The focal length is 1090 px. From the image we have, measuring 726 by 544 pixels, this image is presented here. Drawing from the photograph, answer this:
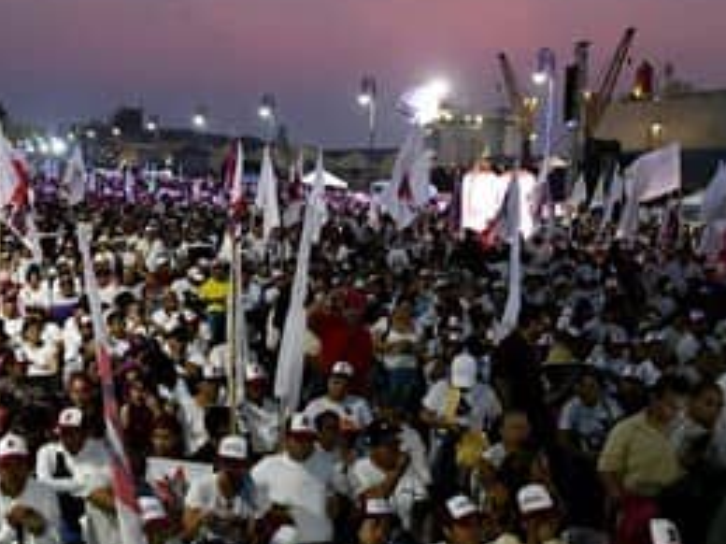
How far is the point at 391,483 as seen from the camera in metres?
7.43

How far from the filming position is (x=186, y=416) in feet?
29.7

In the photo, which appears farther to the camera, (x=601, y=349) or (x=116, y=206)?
(x=116, y=206)

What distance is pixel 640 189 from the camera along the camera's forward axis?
1857 centimetres

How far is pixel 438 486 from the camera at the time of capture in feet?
28.4

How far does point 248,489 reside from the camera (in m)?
6.81

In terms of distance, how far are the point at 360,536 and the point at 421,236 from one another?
2181 cm

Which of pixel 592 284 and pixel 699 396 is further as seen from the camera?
pixel 592 284

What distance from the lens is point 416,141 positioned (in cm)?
2047

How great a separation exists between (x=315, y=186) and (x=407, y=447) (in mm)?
5298

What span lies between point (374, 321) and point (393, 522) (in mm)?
6943

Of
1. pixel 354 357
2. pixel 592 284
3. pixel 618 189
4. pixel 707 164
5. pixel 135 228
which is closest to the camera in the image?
pixel 354 357

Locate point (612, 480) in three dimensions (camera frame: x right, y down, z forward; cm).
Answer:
(165, 142, 769)

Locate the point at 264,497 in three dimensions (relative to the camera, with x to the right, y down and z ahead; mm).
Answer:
(-622, 1435, 6866)

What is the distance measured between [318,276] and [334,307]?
486 centimetres

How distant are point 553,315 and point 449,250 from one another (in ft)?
29.7

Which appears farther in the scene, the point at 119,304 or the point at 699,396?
the point at 119,304

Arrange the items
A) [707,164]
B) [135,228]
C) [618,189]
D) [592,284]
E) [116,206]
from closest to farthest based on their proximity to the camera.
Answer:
[592,284]
[618,189]
[135,228]
[116,206]
[707,164]

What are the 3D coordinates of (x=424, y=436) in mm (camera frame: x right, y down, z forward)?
(525, 1450, 9777)

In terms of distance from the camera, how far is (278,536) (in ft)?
18.0

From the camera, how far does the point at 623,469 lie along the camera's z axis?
25.1 ft

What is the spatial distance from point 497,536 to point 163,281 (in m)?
10.5

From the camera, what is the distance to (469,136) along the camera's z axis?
75097 millimetres
